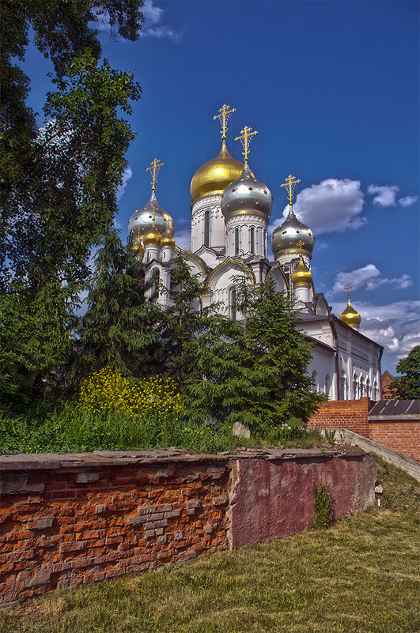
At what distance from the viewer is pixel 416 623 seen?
3.48 m

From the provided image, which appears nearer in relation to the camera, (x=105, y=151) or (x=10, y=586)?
(x=10, y=586)

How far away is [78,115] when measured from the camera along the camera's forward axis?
8547mm

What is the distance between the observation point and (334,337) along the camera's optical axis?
24031mm

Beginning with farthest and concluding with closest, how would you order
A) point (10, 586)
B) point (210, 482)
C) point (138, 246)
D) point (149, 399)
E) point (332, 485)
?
point (138, 246) → point (149, 399) → point (332, 485) → point (210, 482) → point (10, 586)

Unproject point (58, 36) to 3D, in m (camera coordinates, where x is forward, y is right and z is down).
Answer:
(9.25, -2.81, -5.20)

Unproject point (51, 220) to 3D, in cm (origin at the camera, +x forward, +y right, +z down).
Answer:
(839, -268, -163)

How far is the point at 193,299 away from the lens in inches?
469

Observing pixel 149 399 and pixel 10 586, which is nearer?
pixel 10 586

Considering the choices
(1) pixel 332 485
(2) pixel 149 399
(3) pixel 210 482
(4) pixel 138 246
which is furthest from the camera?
(4) pixel 138 246

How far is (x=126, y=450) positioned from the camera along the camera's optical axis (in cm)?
468

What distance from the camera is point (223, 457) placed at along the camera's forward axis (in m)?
5.04

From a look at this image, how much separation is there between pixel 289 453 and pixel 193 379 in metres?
3.77

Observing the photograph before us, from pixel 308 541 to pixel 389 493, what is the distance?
12.0 feet

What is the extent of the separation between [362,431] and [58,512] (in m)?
9.21

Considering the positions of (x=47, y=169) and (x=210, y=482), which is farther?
(x=47, y=169)

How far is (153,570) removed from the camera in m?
4.22

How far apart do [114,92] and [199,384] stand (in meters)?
5.33

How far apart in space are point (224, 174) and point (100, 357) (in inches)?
830

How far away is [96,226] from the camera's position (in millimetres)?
8859

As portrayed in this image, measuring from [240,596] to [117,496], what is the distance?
1.22m

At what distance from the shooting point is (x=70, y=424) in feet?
18.3

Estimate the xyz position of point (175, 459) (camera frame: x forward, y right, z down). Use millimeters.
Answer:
(4508, -315, 1295)
